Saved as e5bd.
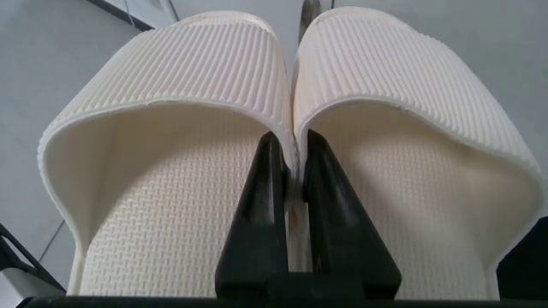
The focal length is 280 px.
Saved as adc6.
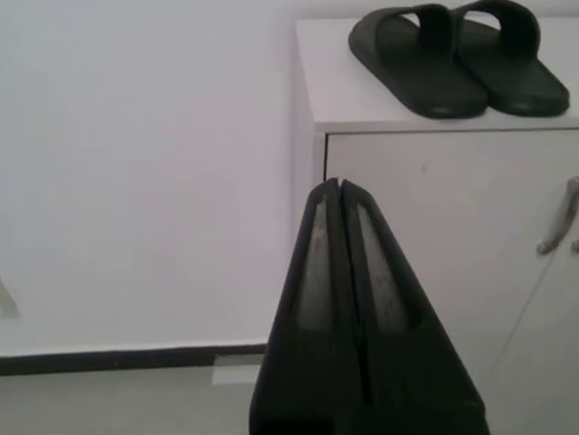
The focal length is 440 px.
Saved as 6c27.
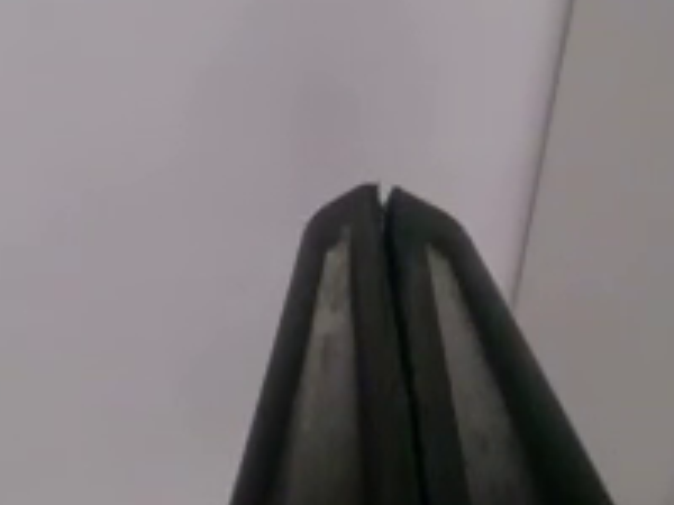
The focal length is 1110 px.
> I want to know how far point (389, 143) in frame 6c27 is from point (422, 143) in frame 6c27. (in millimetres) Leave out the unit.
16
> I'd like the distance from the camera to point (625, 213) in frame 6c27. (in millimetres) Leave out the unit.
428
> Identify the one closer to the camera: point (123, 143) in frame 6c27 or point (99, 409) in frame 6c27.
point (123, 143) in frame 6c27
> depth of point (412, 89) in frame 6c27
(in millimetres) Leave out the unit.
513
